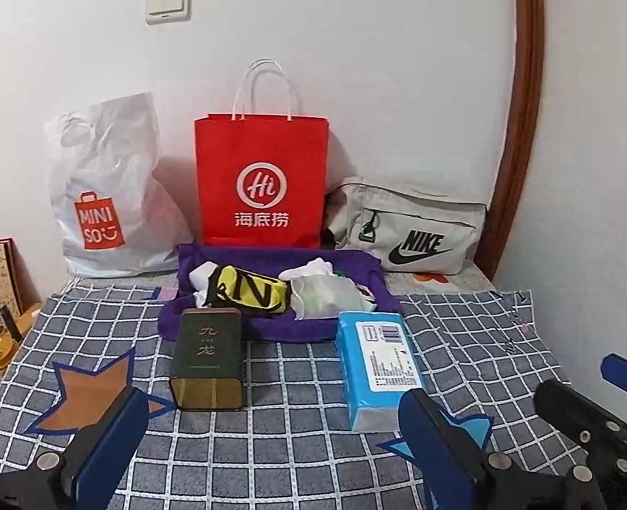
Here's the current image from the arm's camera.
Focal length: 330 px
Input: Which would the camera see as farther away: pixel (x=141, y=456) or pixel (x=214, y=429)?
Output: Pixel (x=214, y=429).
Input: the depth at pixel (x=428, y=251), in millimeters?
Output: About 652 mm.
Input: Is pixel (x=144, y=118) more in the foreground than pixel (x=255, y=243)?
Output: Yes.
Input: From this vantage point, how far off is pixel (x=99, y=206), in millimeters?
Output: About 444 mm.
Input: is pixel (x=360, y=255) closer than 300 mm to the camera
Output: No.
